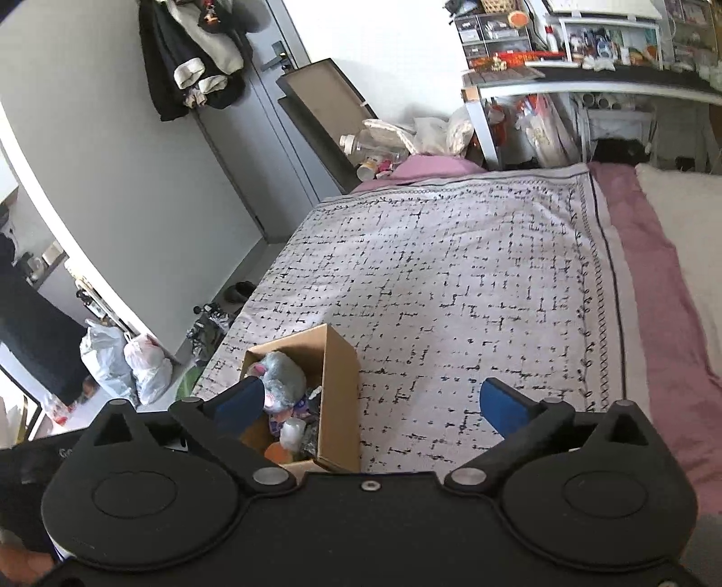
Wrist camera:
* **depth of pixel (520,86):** 58.8 centimetres
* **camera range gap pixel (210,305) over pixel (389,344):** 94.9 centimetres
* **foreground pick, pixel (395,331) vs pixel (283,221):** Pixel (395,331)
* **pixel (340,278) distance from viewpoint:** 66.6 centimetres
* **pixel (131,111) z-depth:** 105.6 centimetres
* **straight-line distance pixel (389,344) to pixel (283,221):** 147.1 centimetres
